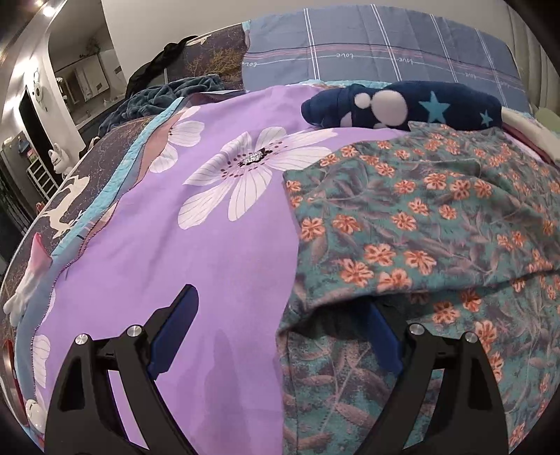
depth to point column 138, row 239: 23cm
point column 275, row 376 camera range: 10cm
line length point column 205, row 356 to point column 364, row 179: 18cm
